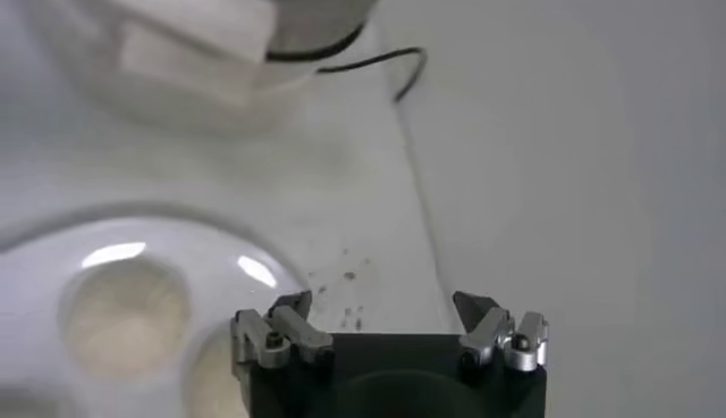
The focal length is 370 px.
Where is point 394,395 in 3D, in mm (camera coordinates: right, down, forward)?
(9, 63, 126)

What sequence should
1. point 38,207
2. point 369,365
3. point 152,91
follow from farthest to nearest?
point 152,91 → point 38,207 → point 369,365

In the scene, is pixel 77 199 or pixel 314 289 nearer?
pixel 77 199

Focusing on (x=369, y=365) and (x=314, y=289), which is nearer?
(x=369, y=365)

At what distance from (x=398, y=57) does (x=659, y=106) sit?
0.314m

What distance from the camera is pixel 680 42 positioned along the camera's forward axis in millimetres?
313

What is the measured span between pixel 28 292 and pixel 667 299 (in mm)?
515

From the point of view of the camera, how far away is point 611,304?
368 millimetres

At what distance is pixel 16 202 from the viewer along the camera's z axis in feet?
0.920

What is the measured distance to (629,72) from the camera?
343 mm

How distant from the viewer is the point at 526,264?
43.8 cm

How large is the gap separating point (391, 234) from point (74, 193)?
309mm

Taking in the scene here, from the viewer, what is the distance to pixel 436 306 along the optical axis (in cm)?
46.1

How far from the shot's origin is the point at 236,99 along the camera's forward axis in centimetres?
38.7

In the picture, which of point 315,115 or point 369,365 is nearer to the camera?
point 369,365

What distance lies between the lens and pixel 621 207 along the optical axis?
0.355 m

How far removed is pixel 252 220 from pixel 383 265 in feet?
0.529

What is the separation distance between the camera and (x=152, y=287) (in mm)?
307

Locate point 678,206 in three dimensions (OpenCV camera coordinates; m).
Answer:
(0.268, -0.004, 0.316)

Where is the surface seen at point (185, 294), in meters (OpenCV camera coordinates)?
(-0.157, 0.073, 0.320)

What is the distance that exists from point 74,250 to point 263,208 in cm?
15.3

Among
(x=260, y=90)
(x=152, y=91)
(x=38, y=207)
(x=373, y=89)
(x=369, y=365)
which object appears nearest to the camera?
(x=369, y=365)
